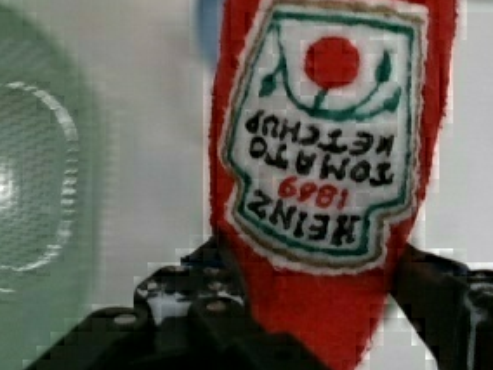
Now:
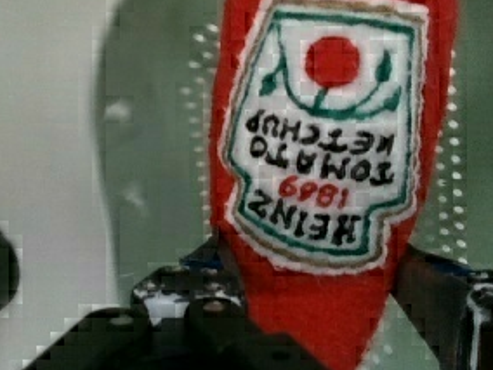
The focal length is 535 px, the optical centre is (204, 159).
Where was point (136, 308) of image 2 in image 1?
on the gripper
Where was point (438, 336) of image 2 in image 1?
on the gripper
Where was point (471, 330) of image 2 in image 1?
on the gripper
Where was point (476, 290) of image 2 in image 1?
on the gripper
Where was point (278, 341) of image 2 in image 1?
on the gripper
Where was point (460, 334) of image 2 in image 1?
on the gripper
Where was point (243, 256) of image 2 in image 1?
moved
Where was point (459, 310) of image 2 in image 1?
on the gripper
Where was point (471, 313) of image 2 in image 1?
on the gripper
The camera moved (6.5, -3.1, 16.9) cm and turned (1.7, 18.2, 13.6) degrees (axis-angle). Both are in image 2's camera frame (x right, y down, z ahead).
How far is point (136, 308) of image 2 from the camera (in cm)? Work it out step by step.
In image 1: it moves with the camera, so can't triangulate
Estimated depth ≈ 11.0 cm
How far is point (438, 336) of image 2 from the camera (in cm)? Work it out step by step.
In image 1: it moves with the camera, so can't triangulate
Estimated depth ≈ 13.5 cm
